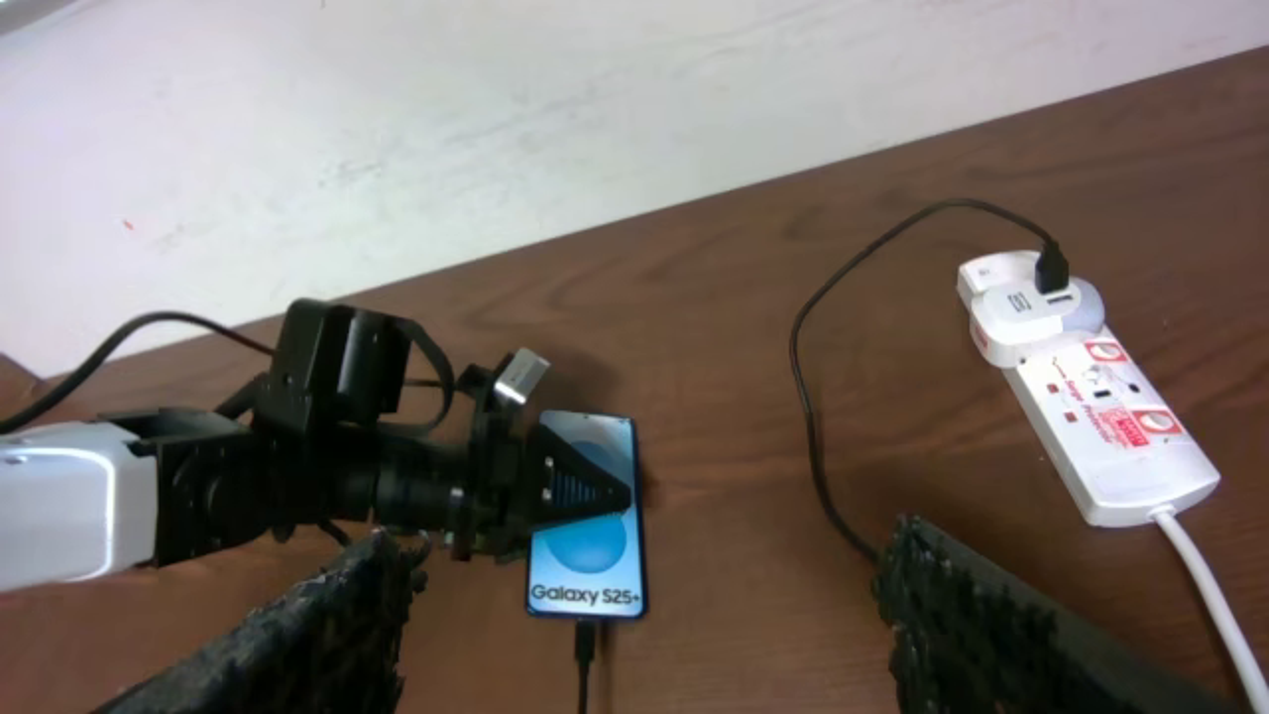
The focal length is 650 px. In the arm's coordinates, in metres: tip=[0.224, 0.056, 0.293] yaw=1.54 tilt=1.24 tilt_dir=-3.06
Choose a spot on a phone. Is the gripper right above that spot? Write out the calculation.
Phone: pixel (587, 576)
Going straight down, the gripper lands: below the picture
Gap right in the picture ≈ -0.121 m
Gap up in the picture ≈ 0.149 m
Picture right, in the arm's axes = (cos(yaw), sin(yaw)) = (cos(1.54), sin(1.54)) = (0.031, 1.000)
Picture up, in the arm's axes = (-sin(yaw), cos(yaw)) = (-1.000, 0.031)
Move = gap right × picture right + gap up × picture up = -0.121 × (0.031, 1.000) + 0.149 × (-1.000, 0.031) = (-0.153, -0.116) m
Target = tip + move = (0.224, 0.056) + (-0.153, -0.116) = (0.071, -0.060) m
Distance to move = √((-0.153)² + (-0.116)²) = 0.192 m
Lined up (within 0.02 m)? 0.192 ≥ 0.02, so no
